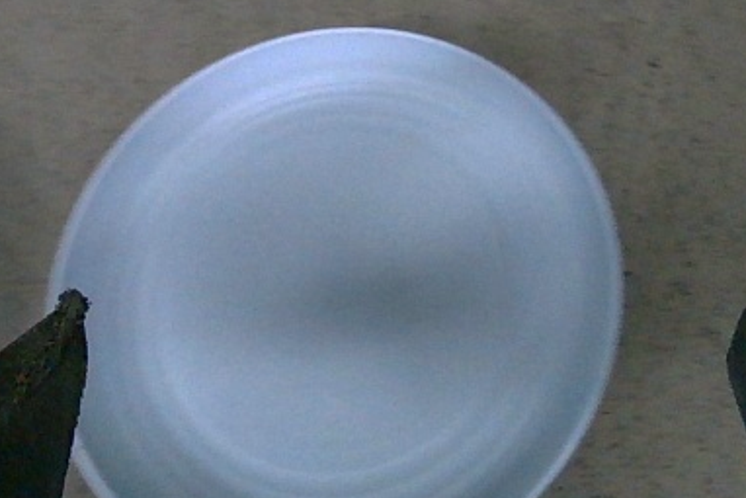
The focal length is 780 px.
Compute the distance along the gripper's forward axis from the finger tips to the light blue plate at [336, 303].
~16.1 cm
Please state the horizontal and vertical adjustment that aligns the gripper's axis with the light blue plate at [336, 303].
left by 0.8 cm, down by 13.5 cm
